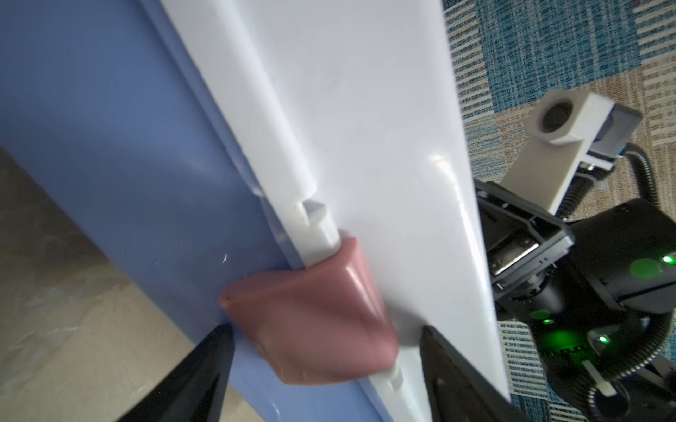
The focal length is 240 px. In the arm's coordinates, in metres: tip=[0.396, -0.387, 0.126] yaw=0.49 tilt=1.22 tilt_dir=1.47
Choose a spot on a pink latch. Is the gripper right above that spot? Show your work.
Pink latch: pixel (311, 321)
Where the gripper would land: (323, 340)
Offset right in the picture: about -0.019 m
Offset up in the picture: about 0.007 m
Picture right, in the arm's axes = (cos(yaw), sin(yaw)) = (cos(0.49), sin(0.49)) = (0.882, 0.471)
Picture up, in the arm's axes = (-sin(yaw), cos(yaw)) = (-0.471, 0.882)
Move = offset right * picture right + offset up * picture up = -0.019 * (0.882, 0.471) + 0.007 * (-0.471, 0.882) = (-0.020, -0.003) m
Goal = tip + move = (0.396, -0.387) + (-0.020, -0.003) = (0.376, -0.390) m
Distance to move = sqrt((-0.020)^2 + (-0.003)^2) = 0.02022 m
Lined up (within 0.02 m)? 0.02022 >= 0.02, so no
